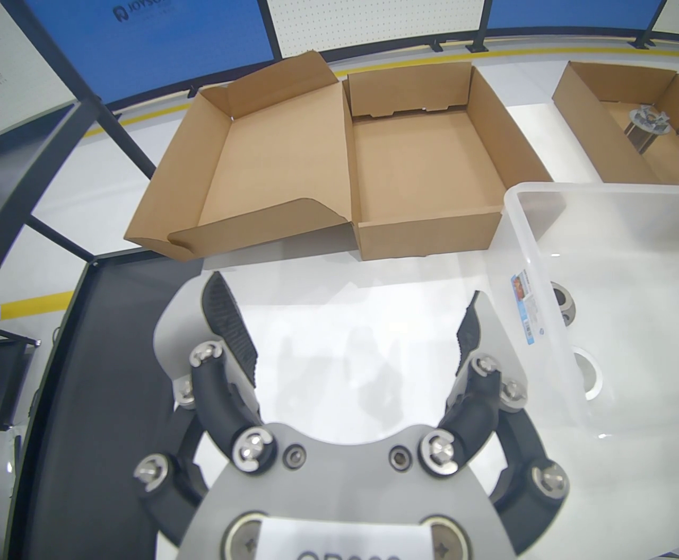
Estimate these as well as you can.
The spot at (533,85) is how far from the spot at (467,420)? [cm] Format: JSON
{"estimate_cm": 161.2}
How far is the spot at (445,68) from where the picture was taken? [cm] Format: JSON
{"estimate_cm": 36.7}
Say which is more distant from the camera: the spot at (533,85) or the spot at (568,369). Format: JSON
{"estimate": "spot at (533,85)"}
In this picture, how far from the camera is the spot at (111,226)? [cm] Format: JSON
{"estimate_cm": 88.8}
Looking at this photo, what's the depth of the spot at (506,261)? [cm] Format: JSON
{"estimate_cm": 22.7}
Using depth, how far is the spot at (111,226) from the spot at (568,369)? [cm] Format: JSON
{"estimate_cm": 123.9}
What distance is there between the spot at (507,410) and the spot at (445,68)? [cm] Format: JSON
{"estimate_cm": 48.1}
What is the distance between the camera and the spot at (467,420)? [cm] Format: JSON
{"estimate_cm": 6.8}
